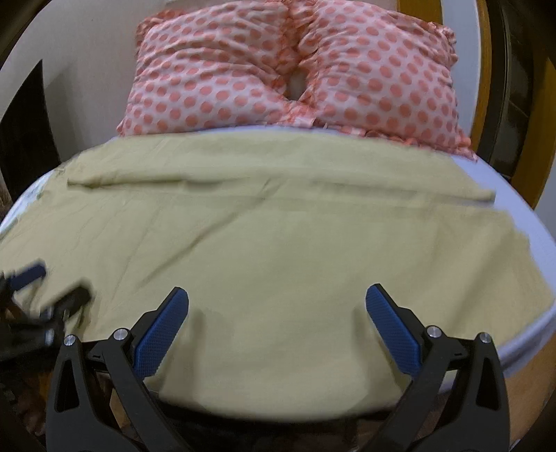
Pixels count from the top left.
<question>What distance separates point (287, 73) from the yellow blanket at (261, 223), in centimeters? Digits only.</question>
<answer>48.3</answer>
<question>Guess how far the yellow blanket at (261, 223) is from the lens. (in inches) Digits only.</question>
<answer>6.7</answer>
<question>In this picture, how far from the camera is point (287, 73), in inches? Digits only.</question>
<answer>17.7</answer>
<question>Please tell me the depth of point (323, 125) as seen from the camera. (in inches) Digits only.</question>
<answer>15.4</answer>
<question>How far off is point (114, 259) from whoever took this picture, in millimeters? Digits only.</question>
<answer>134</answer>
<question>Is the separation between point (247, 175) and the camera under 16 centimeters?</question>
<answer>no</answer>
